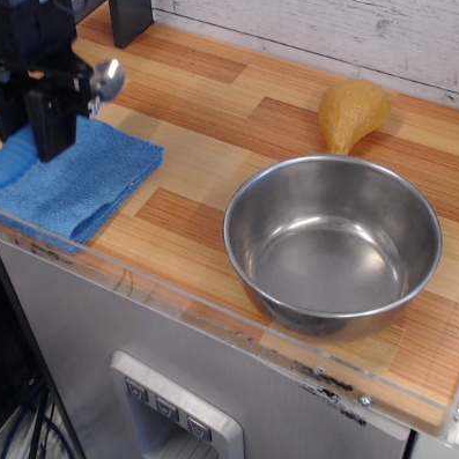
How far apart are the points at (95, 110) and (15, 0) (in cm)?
7.3
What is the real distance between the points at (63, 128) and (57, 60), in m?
0.051
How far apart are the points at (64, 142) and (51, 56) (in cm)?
6.0
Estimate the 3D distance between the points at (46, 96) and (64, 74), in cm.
2.0
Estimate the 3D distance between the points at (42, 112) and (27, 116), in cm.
5.2
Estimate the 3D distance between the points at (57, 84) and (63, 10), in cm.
4.4
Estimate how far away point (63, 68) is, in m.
0.389
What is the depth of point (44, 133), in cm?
41.3
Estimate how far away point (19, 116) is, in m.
0.443
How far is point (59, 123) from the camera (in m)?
0.428
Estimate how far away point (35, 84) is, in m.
0.410
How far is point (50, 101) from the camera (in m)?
0.401
